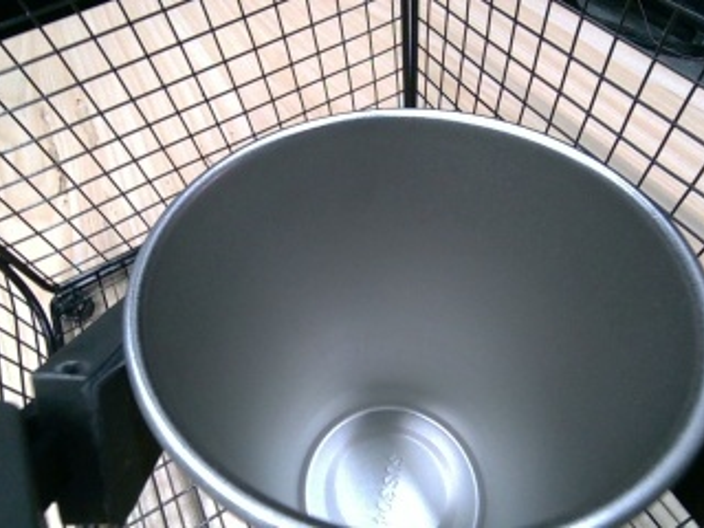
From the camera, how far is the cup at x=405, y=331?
Close to 11.8 cm.
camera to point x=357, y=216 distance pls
I'd say 9.9 cm.
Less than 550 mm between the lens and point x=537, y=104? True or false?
true
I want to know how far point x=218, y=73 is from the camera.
It's 31.4 cm away.
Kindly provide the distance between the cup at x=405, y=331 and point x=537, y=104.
roughly 20.3 cm
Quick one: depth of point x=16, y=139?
I'd estimate 29.8 cm.
